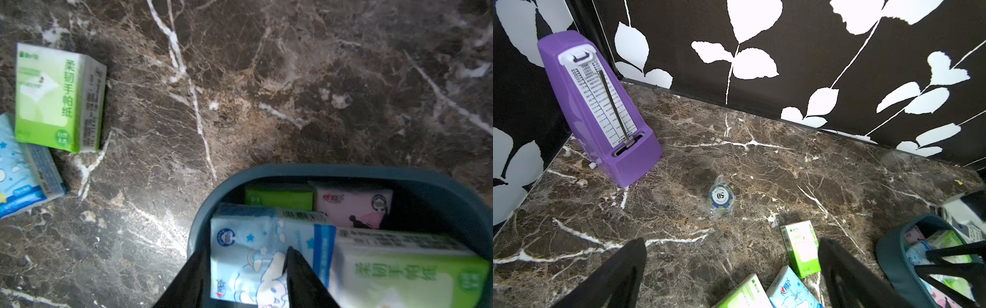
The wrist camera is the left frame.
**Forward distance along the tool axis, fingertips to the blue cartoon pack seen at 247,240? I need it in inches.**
Roughly 0.2 in.

